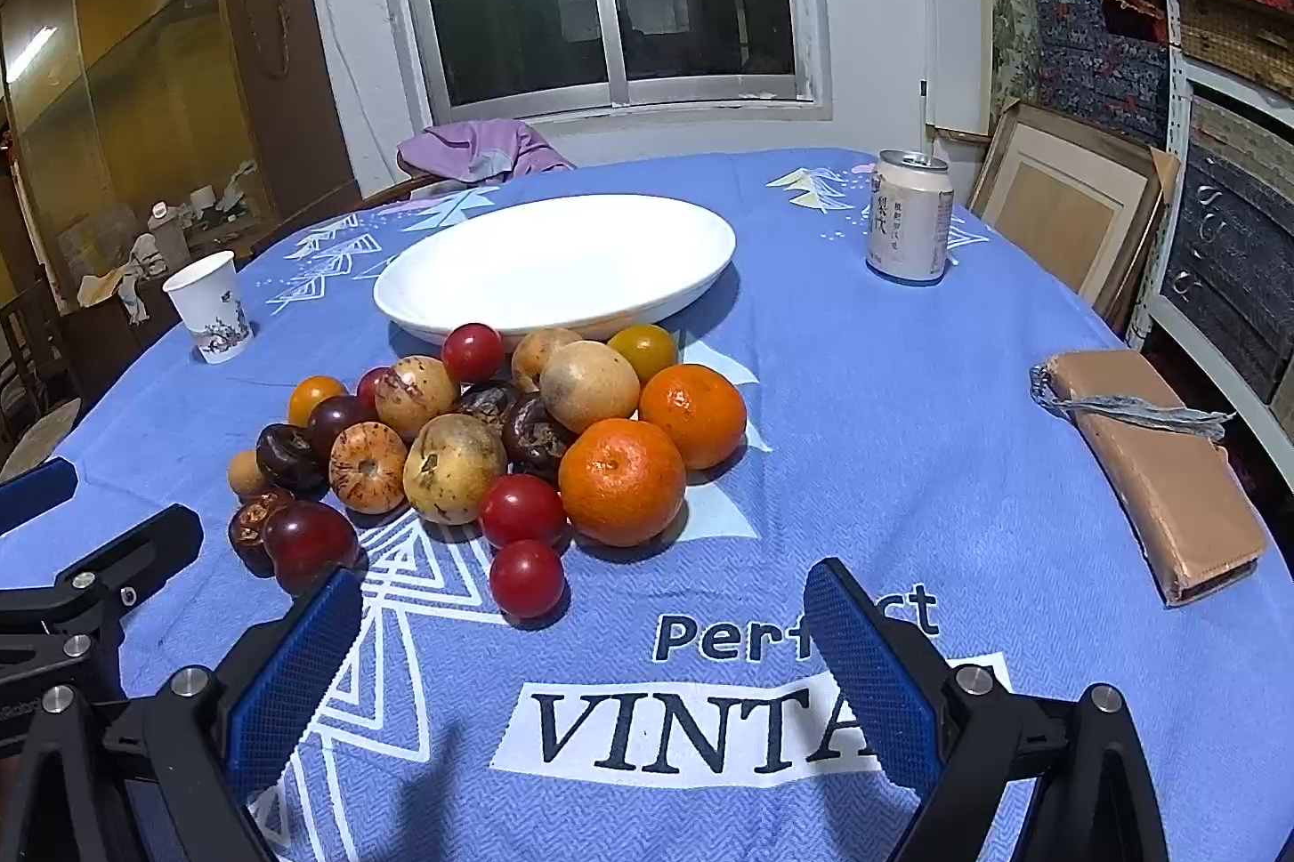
From the image, the width of the small red tomato at (525, 576) is estimated at 2.5 cm.
A grasp on the orange at (624, 477) requires a jaw opening of about 4.5 cm.
Depth-wise, of the plate at (599, 263) and the small red tomato at (525, 576), the nearer is the small red tomato.
Of the orange at (624, 477) and the drink can at (910, 204), the one nearer the lens is the orange.
